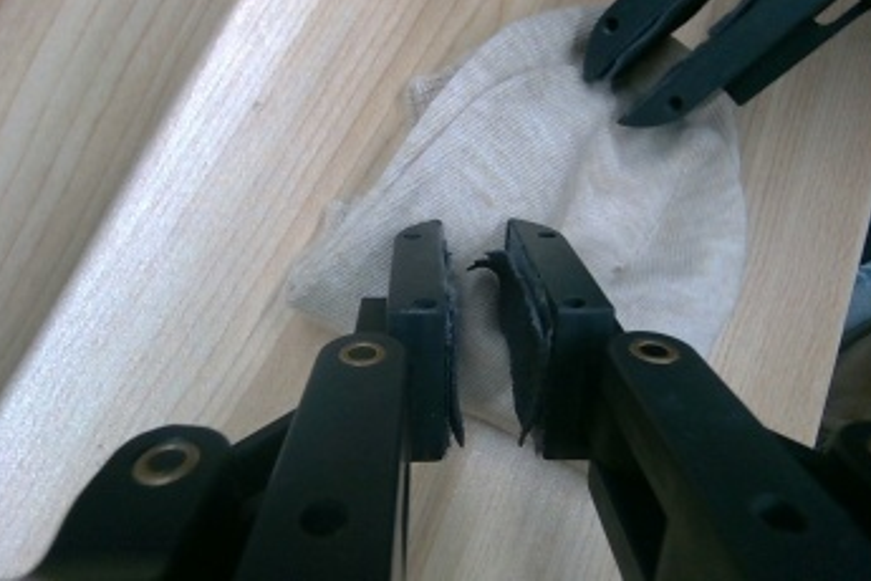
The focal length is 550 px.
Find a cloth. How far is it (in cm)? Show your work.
Position in the image: (518, 150)
Edge pixels: (411, 131), (721, 325)
Apparent size = sqrt((721 - 411)^2 + (325 - 131)^2) = 366 px
Actual size: about 7.8 cm
Depth = focal length * actual size / apparent size = 550 * 7.8 / 366 = 11.7 cm
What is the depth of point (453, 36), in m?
0.139
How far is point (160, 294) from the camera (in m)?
0.117
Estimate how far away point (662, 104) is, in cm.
11.2
